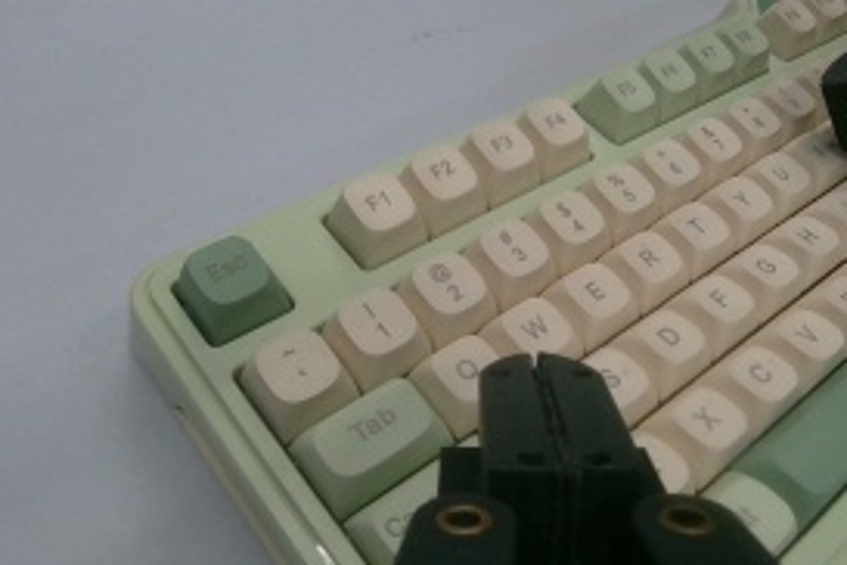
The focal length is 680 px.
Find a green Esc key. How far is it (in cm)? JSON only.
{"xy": [231, 293], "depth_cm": 13.6}
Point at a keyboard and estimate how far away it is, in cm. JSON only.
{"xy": [811, 296], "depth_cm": 16.6}
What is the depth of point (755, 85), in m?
0.22
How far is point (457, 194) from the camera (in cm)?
16.1
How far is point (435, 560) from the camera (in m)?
0.06
